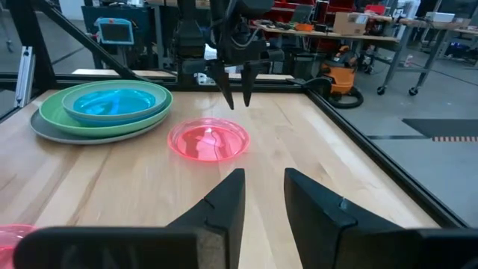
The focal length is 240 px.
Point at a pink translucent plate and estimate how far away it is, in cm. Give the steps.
Position in the image: (208, 139)
Endpoints: (168, 139), (249, 139)
Span in pixels = 249 - 168 = 81 px
Actual span ≈ 16.0 cm
Depth = focal length × actual span / span in pixels = 240 × 16.0 / 81 = 47.4 cm
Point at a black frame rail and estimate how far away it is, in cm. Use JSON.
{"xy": [47, 81], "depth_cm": 61.8}
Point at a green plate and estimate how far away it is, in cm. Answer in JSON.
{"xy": [54, 114], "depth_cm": 45.9}
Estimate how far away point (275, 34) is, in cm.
336.5
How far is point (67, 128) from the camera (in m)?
0.407
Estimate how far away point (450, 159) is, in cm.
213.6
